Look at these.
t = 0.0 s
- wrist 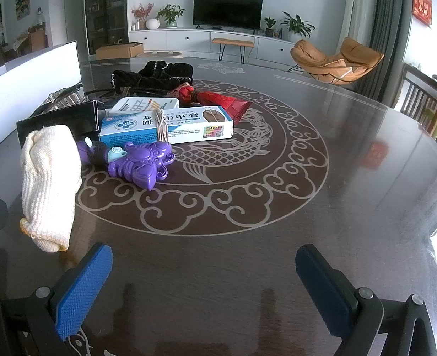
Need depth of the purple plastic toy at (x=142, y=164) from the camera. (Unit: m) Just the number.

0.138

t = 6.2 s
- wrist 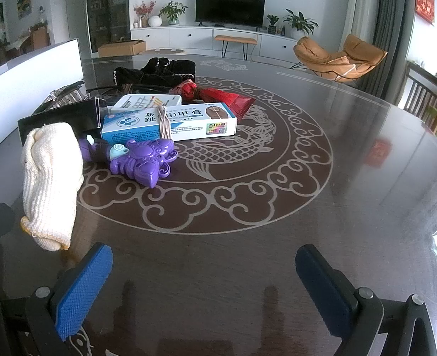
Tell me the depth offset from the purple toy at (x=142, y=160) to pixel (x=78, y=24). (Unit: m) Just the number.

2.173

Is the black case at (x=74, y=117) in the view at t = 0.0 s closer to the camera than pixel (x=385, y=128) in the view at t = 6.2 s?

yes

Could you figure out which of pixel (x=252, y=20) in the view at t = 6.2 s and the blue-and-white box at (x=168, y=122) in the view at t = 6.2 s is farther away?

pixel (x=252, y=20) in the view at t = 6.2 s

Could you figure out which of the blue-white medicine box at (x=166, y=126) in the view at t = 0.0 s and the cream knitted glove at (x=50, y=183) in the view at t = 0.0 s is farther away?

blue-white medicine box

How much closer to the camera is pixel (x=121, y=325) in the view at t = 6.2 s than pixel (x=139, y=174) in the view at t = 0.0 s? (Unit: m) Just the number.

0.058

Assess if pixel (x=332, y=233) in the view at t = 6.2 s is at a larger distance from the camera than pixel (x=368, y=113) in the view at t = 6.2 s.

no

